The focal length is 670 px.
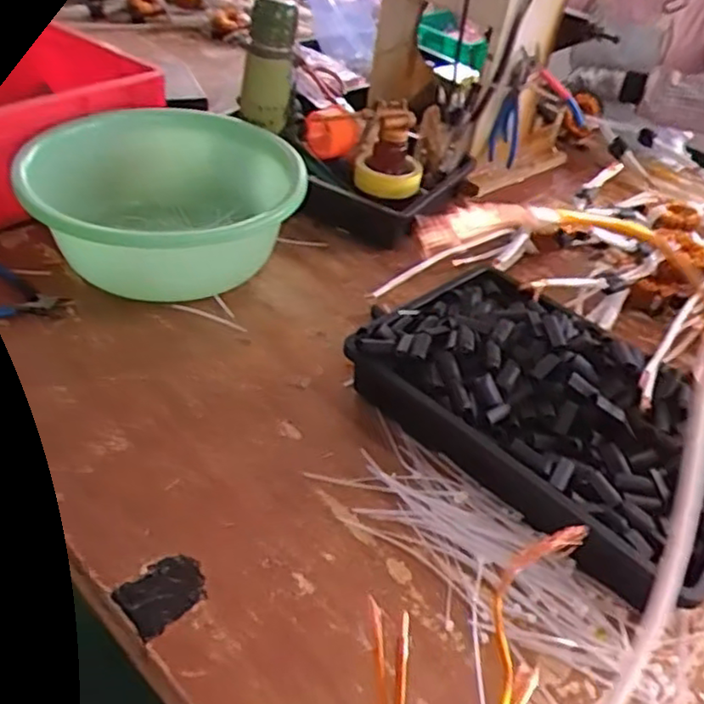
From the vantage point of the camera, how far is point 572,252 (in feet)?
3.07

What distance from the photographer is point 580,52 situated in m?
1.26

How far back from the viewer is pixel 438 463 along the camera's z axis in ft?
2.01

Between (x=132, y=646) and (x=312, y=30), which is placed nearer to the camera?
(x=132, y=646)

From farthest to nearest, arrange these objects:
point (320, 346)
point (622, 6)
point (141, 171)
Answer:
point (622, 6)
point (141, 171)
point (320, 346)

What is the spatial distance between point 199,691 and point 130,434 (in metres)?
0.23

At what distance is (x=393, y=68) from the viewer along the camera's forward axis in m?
1.10

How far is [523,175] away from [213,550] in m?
0.82

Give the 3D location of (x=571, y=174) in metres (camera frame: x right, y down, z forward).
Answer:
(0.379, -0.306, 1.147)

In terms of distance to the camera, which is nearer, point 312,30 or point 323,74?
point 323,74

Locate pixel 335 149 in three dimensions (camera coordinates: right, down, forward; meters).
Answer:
(-0.025, -0.295, 0.973)

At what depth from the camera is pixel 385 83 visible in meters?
1.15

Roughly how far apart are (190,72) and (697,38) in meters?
0.92

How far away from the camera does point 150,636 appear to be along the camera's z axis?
46.0 centimetres

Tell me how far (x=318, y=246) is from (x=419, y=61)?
436mm

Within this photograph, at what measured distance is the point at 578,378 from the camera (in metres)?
0.60

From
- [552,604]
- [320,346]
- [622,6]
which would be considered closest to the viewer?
[552,604]

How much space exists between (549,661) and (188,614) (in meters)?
0.26

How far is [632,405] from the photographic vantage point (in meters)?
0.62

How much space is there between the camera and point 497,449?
572 millimetres

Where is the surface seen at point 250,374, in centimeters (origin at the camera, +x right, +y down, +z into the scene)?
(-10.3, 2.2, 67.9)

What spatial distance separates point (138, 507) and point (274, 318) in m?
0.28

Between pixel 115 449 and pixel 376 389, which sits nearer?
pixel 115 449
